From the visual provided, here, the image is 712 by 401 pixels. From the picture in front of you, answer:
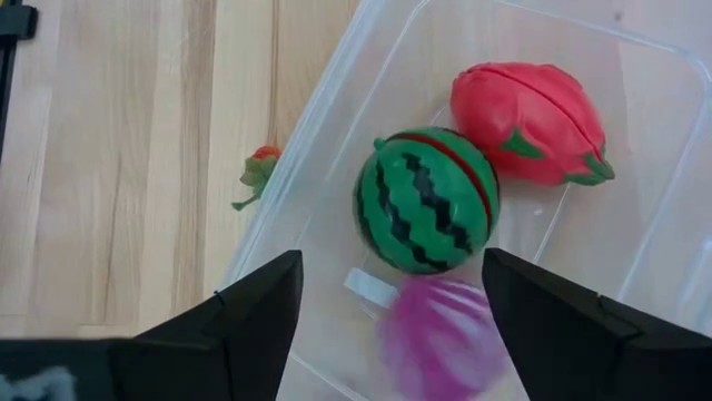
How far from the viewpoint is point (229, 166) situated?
0.741ft

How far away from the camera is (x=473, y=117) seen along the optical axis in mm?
153

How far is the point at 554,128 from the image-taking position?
0.14m

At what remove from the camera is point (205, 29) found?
0.809ft

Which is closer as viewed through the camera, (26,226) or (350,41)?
(350,41)

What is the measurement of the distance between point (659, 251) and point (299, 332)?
0.598 feet

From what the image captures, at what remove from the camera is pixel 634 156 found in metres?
0.17

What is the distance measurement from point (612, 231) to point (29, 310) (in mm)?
364

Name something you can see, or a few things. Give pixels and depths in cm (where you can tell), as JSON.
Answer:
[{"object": "purple ball", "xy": [435, 333]}, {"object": "green striped ball", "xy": [426, 201], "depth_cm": 13.2}]

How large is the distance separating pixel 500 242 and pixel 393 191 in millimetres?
76

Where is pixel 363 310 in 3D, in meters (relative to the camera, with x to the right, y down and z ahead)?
(0.003, 0.058, 0.193)

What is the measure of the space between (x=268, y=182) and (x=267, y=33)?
0.10 meters

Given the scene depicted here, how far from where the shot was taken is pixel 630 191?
17.1cm

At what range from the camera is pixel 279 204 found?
0.699 ft

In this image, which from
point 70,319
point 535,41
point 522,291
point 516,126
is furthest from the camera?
point 70,319

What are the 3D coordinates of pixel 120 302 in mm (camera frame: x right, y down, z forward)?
(-154, 65, 231)

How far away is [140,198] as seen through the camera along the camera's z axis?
239 millimetres

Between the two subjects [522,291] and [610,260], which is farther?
[610,260]
